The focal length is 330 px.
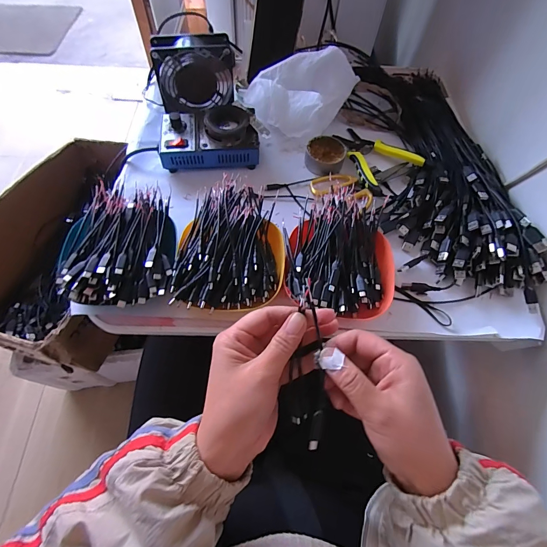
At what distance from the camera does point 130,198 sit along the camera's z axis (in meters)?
0.437

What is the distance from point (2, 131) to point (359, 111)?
145.7 centimetres

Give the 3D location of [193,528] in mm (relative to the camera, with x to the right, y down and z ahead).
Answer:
(-56, 177, 228)

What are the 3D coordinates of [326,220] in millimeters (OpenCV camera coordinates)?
(69, -69, 428)

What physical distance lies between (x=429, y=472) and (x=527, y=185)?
1.420 feet

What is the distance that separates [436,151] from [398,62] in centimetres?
56.0

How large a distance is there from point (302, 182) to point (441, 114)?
288mm

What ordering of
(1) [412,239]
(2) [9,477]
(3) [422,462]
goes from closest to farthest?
(3) [422,462]
(1) [412,239]
(2) [9,477]

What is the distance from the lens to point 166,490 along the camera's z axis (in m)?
0.224

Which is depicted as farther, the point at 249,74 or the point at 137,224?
the point at 249,74

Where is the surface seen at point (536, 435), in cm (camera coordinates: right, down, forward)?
(35.7, 22.0, 44.5)

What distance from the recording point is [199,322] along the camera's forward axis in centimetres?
39.9

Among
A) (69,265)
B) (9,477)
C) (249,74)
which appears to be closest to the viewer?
(69,265)

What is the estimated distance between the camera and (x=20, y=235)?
69.3cm

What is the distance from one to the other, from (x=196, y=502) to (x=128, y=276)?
24.4 centimetres

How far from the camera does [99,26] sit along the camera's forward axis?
5.360 feet

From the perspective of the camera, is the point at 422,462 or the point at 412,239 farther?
the point at 412,239

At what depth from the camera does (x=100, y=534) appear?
227 millimetres

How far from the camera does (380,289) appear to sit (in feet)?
1.357

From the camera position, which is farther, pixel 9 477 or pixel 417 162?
pixel 9 477

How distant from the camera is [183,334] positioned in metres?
0.408

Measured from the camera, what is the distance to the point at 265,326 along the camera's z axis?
0.915ft

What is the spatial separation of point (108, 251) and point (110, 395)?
61.6cm
